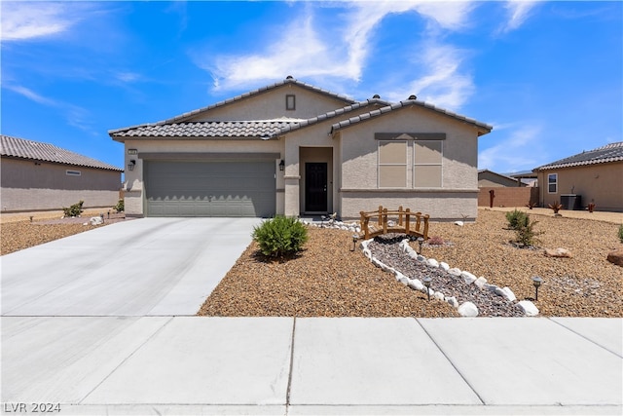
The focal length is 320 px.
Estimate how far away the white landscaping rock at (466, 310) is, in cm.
449.6
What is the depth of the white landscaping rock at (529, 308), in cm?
452.3
